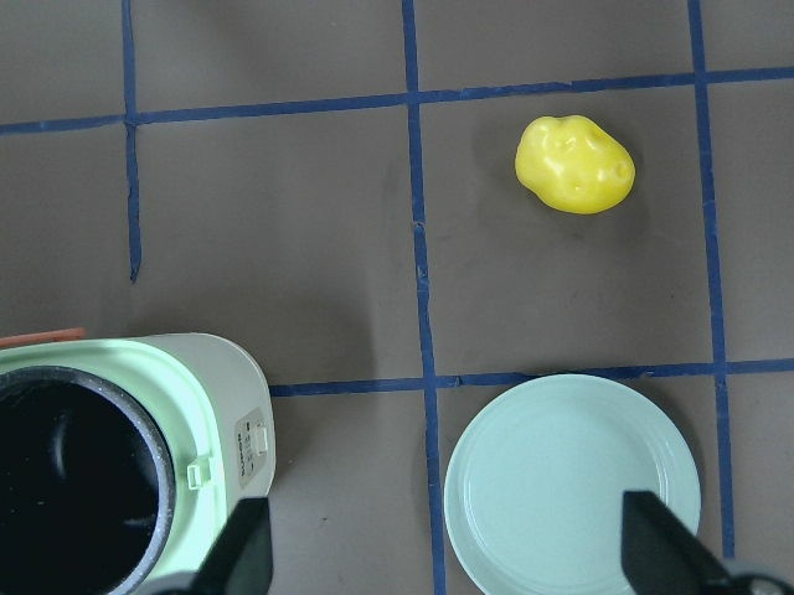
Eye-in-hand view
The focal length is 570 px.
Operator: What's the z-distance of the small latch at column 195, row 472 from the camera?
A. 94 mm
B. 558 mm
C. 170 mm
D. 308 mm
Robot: D
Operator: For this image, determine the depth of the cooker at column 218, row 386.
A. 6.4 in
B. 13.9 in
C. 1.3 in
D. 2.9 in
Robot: B
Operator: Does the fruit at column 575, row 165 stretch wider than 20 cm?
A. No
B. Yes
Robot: A
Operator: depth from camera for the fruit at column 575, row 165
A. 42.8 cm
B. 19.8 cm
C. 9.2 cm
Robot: A
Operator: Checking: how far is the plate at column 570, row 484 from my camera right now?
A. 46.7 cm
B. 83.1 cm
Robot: A
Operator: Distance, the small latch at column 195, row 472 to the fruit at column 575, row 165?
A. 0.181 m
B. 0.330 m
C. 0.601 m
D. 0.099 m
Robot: B
